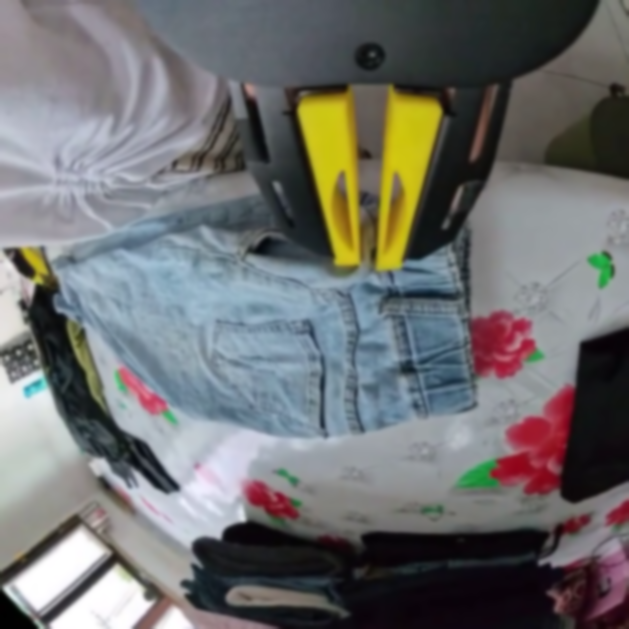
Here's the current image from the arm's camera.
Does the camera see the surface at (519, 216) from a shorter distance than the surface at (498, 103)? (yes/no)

No.

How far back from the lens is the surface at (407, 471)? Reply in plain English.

Its depth is about 31.2 centimetres.

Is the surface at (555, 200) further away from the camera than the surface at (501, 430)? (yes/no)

No.

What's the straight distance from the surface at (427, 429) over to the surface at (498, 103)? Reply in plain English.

Around 30.9 centimetres.

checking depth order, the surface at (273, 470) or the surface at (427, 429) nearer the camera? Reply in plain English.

The surface at (427, 429) is closer.

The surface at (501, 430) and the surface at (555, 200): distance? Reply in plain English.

Somewhere around 24.7 centimetres.

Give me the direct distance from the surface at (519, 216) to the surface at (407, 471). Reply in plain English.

It's about 32.4 centimetres.

